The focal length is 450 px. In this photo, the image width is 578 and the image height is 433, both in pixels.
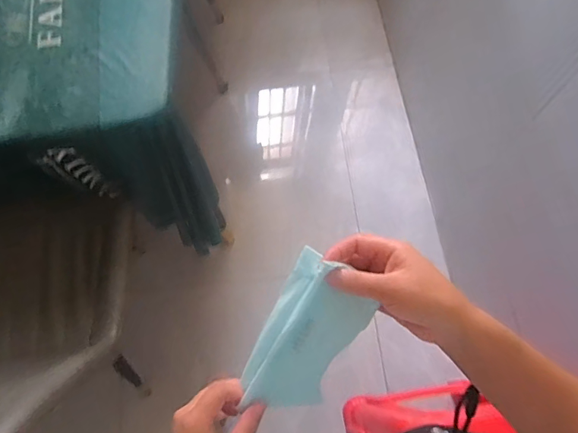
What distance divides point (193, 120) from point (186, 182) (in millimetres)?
602

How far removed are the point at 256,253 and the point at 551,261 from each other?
3.020 feet

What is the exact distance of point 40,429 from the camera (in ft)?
4.028

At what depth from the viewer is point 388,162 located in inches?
65.20

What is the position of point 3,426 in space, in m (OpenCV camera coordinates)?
(-0.393, 0.290, 0.568)

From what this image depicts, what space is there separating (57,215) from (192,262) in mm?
575

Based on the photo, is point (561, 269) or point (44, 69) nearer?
point (44, 69)

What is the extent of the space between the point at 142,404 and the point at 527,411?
1.261m

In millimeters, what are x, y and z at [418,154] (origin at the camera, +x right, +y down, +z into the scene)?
(447, -212, 1650)

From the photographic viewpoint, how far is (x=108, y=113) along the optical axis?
820mm

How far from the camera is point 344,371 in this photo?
1384 millimetres

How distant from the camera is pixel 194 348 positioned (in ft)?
4.911

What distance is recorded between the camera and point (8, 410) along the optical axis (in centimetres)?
58.8

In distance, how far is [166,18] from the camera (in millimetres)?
891

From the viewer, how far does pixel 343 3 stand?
1763 mm

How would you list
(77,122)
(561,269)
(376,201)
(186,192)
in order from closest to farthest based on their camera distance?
(77,122)
(561,269)
(186,192)
(376,201)

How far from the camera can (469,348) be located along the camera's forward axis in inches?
14.19

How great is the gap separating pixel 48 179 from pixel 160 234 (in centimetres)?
54.7

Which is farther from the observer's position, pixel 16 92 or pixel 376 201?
pixel 376 201

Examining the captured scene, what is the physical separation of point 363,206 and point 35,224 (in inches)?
40.60

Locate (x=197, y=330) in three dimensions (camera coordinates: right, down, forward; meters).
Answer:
(-0.319, 0.397, 1.512)

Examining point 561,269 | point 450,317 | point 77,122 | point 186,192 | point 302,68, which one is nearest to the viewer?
point 450,317

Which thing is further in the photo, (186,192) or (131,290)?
(131,290)
